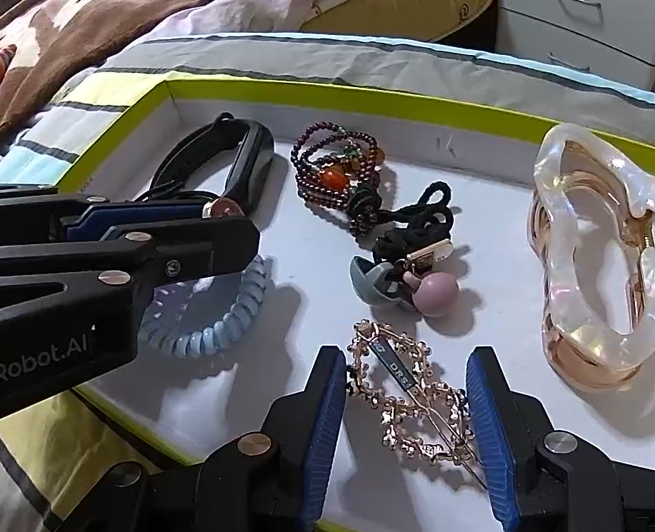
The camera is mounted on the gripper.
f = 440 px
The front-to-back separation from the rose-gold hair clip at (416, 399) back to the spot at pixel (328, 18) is 20.9 in.
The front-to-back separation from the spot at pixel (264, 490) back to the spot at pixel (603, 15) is 21.2 in.
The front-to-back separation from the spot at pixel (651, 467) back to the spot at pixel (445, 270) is 2.2 in.
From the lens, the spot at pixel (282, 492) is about 2.9 in away.
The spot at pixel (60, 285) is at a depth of 2.9 in.
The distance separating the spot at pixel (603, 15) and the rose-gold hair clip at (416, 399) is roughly 33.9 in.
